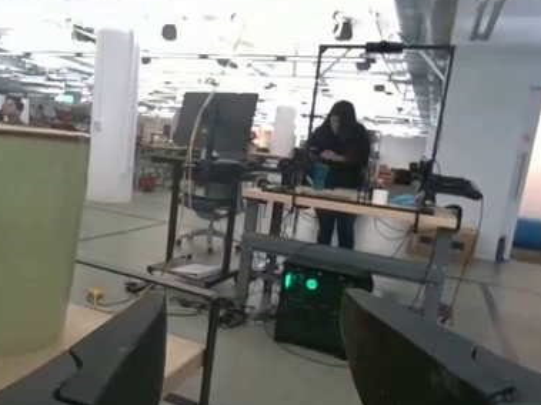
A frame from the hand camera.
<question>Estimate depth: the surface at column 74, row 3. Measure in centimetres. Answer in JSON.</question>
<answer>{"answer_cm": 498.1}</answer>
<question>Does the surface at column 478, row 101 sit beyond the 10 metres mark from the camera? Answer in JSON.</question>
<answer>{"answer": false}</answer>
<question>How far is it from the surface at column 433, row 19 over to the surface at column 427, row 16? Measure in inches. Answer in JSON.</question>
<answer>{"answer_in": 2.6}</answer>
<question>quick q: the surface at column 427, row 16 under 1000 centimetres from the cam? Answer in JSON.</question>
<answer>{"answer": true}</answer>
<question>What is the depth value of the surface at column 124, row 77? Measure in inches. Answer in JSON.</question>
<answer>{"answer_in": 193.5}</answer>
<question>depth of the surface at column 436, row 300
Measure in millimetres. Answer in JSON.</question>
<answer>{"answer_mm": 2642}</answer>
